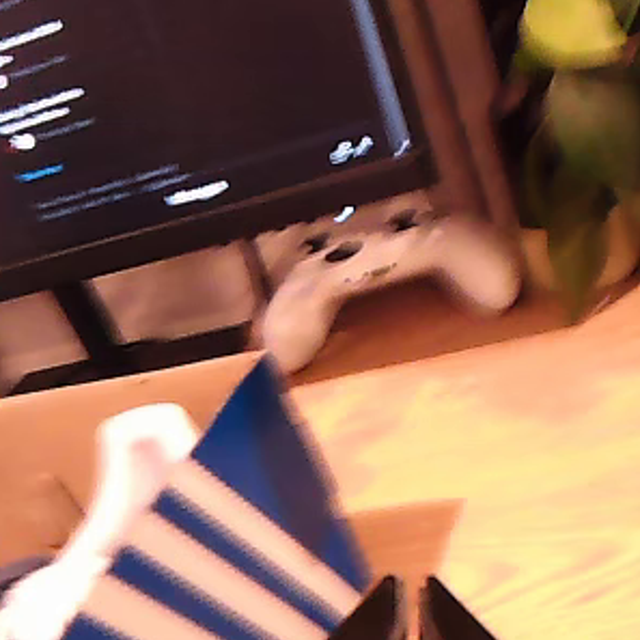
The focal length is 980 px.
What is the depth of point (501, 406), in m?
0.485
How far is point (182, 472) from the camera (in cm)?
27.9
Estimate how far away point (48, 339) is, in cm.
71.7
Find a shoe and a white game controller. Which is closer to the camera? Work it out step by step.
Shoe: at (37, 610), depth ≈ 26.2 cm
White game controller: at (382, 266), depth ≈ 58.7 cm
Depths: 26.2 < 58.7
Closer: shoe
